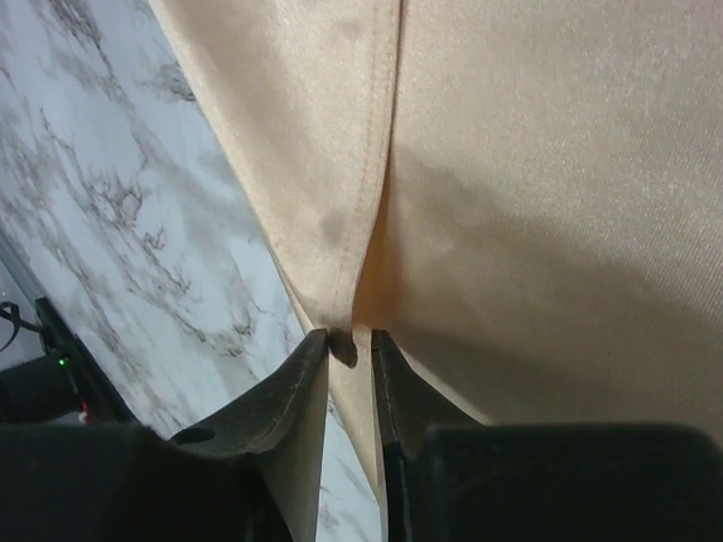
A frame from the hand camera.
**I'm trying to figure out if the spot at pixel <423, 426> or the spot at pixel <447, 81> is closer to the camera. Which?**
The spot at pixel <423, 426>

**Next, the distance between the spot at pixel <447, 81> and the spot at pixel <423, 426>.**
3 in

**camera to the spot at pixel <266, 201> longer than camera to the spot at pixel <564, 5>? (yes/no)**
Yes

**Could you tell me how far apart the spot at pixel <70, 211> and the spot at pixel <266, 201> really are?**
10 in

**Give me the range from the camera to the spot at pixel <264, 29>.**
6 in

